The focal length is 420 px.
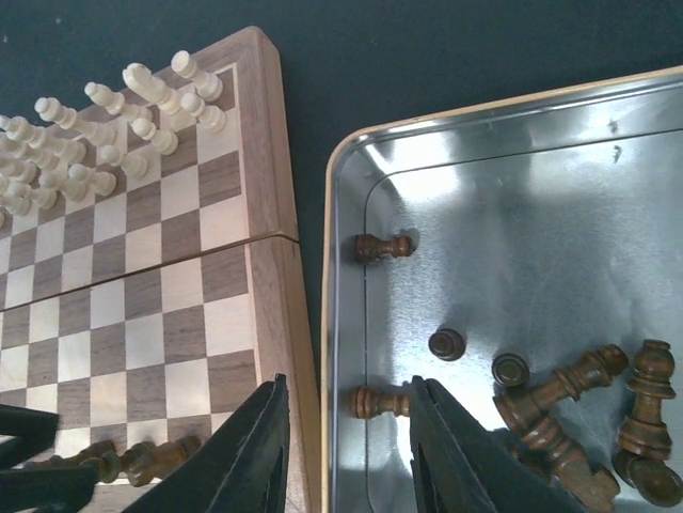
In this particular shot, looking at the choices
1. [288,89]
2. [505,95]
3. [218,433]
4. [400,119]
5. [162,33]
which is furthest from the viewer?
[162,33]

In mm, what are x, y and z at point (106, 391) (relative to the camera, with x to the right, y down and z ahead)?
(-141, 82, 253)

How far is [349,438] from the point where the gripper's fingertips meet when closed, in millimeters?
101

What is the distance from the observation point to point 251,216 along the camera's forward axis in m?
0.23

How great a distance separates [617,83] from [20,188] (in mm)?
355

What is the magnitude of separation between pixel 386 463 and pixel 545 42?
0.23m

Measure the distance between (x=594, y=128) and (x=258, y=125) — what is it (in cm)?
17.3

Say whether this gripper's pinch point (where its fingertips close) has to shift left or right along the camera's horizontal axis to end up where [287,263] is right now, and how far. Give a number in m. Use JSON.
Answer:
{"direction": "left", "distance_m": 0.030}

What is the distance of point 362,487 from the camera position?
19.6 cm

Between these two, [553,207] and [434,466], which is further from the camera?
[553,207]

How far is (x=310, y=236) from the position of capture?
0.25m

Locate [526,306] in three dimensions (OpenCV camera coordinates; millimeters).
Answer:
(87, 22, 192)

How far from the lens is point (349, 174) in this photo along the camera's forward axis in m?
0.20

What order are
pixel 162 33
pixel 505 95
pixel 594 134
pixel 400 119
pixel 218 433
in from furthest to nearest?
pixel 162 33 → pixel 400 119 → pixel 505 95 → pixel 594 134 → pixel 218 433

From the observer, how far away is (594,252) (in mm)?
185

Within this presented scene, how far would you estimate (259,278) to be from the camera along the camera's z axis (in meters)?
0.23

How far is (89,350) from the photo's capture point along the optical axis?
0.869 ft

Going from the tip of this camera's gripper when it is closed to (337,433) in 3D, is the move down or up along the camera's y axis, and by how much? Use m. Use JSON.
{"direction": "down", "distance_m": 0.039}

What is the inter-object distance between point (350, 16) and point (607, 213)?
0.636 feet

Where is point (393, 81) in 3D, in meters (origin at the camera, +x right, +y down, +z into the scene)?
(0.033, -0.104, 0.245)

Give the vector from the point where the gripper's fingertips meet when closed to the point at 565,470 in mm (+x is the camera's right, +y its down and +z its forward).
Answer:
(86, 49, 65)

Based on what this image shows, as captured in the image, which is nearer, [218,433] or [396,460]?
[218,433]

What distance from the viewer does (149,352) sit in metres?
0.24

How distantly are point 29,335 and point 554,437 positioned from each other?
1.078 ft

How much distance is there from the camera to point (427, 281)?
0.21m

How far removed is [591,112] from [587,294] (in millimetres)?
77
